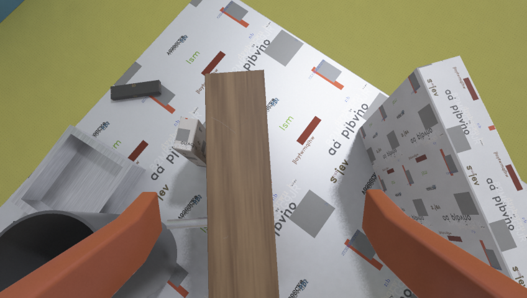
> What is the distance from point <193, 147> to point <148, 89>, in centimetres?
15.1
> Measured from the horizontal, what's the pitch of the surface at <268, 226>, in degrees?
0
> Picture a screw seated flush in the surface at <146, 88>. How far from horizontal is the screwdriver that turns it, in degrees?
90
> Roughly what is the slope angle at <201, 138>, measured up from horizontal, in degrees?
90
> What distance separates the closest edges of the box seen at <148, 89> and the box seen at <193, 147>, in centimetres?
8.6
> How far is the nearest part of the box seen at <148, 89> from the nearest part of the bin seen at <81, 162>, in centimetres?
5.1
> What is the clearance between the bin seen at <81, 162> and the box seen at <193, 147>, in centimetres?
6.3
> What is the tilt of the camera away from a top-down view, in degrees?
13
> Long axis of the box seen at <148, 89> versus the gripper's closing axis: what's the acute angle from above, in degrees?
7
